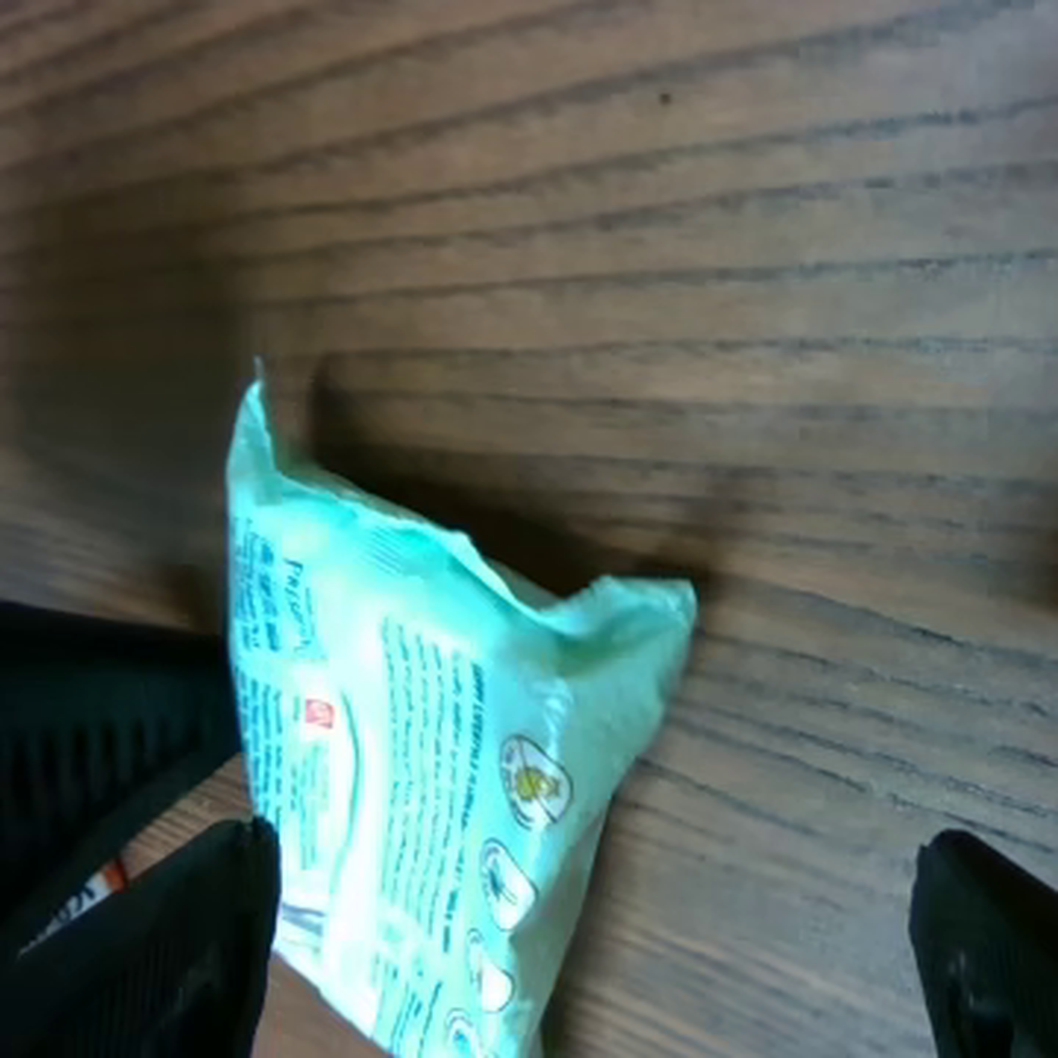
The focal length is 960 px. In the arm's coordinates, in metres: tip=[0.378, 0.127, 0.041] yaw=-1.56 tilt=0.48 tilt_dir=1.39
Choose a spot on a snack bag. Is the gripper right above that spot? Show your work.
Snack bag: at (451, 695)
Where the gripper would land: (761, 667)
Offset right in the image ≈ -0.036 m
Offset up in the image ≈ -0.001 m
Image right, in the arm's axes = (cos(yaw), sin(yaw)) = (cos(-1.56), sin(-1.56)) = (0.011, -1.000)
Image up, in the arm's axes = (-sin(yaw), cos(yaw)) = (1.000, 0.011)
Move = offset right × image right + offset up × image up = -0.036 × (0.011, -1.000) + (-0.001) × (1.000, 0.011) = (-0.001, 0.036) m
Target = tip + move = (0.378, 0.127) + (-0.001, 0.036) = (0.377, 0.163) m
Distance to move = √((-0.001)² + 0.036²) = 0.036 m
Lined up (within 0.02 m)? 0.036 ≥ 0.02, so no
